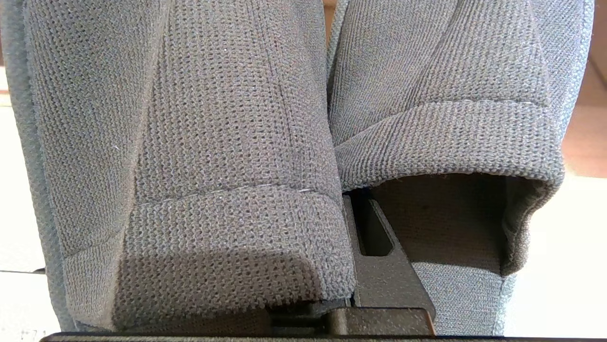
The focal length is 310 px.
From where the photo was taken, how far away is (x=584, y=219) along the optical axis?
78.1cm

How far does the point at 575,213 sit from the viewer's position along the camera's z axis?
0.787 m

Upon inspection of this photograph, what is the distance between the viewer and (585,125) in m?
0.930

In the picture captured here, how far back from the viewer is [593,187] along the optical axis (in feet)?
2.716

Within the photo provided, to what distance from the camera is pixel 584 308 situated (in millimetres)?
678

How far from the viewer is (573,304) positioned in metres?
0.681

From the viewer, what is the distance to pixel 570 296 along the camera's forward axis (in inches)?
27.08
